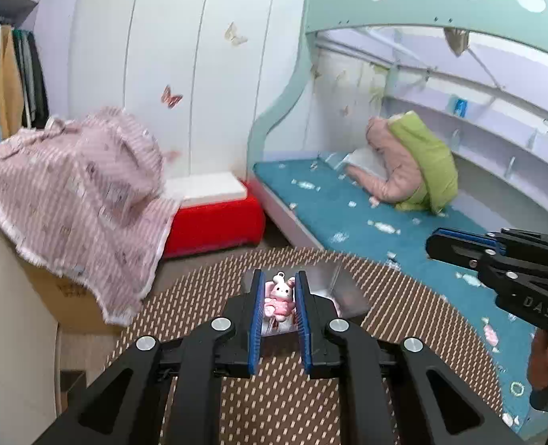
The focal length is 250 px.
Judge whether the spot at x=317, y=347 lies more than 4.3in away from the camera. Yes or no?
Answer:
No.
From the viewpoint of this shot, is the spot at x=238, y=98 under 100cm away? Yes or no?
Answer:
No.
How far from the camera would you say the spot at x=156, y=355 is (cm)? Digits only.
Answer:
6.4
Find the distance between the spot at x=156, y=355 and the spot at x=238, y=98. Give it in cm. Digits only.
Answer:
148.5
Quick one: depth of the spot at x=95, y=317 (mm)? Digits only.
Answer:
783
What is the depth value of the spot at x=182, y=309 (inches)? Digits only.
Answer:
12.4
